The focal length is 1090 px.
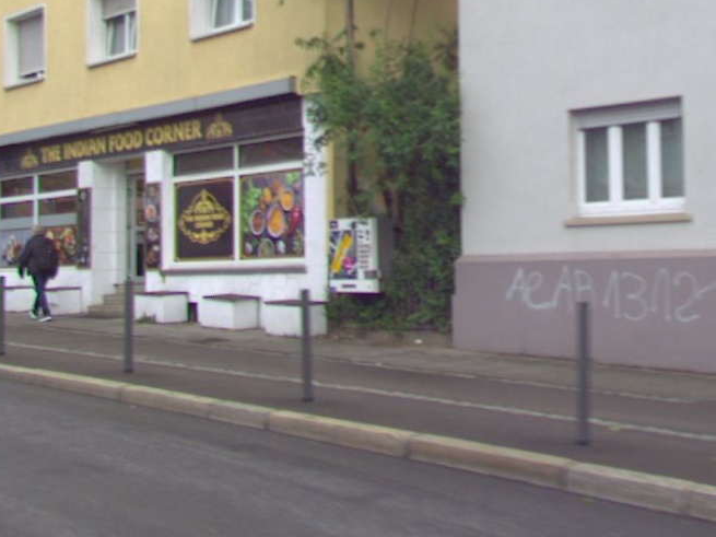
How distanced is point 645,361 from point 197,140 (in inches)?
386

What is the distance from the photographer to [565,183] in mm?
13025

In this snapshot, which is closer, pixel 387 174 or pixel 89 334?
pixel 387 174

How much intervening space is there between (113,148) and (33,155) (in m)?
3.45

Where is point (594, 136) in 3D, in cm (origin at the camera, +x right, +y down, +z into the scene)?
(292, -159, 1321)

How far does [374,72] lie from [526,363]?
5.98 m

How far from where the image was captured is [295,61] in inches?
664

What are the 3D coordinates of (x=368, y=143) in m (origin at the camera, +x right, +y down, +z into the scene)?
(0.16, -1.52, 13.82)

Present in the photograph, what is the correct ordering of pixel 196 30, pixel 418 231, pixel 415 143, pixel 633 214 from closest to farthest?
1. pixel 633 214
2. pixel 415 143
3. pixel 418 231
4. pixel 196 30

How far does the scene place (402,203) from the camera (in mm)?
16051

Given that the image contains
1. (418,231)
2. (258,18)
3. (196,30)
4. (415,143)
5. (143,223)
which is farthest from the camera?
(143,223)

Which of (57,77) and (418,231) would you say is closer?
(418,231)

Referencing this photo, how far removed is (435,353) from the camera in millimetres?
14265

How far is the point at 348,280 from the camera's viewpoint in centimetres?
1563

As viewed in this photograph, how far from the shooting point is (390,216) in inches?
638

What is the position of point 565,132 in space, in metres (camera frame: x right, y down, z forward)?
(2.52, -1.60, 13.02)

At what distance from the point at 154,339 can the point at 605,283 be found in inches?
296

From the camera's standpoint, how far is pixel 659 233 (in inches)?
471

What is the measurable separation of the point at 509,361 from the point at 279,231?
18.2 ft

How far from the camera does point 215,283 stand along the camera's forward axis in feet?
61.4

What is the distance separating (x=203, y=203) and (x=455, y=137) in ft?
22.6

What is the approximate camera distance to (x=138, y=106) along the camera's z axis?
20307 millimetres

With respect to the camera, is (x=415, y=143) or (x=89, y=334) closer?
(x=415, y=143)
